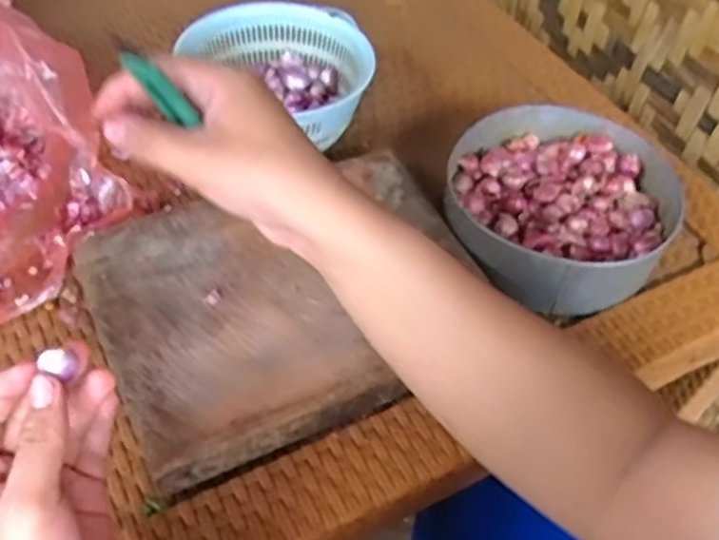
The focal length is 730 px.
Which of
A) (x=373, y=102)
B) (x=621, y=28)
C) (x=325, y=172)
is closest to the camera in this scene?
(x=325, y=172)

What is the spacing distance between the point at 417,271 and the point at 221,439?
174 mm

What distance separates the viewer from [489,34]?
2.769 ft

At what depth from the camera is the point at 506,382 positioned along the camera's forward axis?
42.4 cm

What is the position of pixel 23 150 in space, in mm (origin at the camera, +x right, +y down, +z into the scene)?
(-293, -104, 633)

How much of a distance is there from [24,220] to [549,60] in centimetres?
58.4

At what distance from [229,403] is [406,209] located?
0.253 meters

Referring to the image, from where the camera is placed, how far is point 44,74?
2.024 ft

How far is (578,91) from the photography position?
807 mm

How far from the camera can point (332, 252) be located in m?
0.413

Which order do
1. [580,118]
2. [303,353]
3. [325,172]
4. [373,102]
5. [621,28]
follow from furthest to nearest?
[621,28] → [373,102] → [580,118] → [303,353] → [325,172]

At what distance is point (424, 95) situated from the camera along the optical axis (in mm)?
799

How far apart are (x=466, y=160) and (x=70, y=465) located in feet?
1.410

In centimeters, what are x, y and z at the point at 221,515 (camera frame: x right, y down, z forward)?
(-9.0, 16.0, 47.2)

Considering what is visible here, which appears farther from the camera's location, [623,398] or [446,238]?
[446,238]

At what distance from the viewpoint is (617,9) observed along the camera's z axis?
93.6cm

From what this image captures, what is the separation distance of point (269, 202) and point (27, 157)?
1.115 ft

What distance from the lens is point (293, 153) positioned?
0.399 meters

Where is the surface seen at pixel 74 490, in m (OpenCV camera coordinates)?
(-0.156, 0.121, 0.399)

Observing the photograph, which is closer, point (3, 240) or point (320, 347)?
point (320, 347)

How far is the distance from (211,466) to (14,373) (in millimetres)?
156

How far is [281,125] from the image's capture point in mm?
405
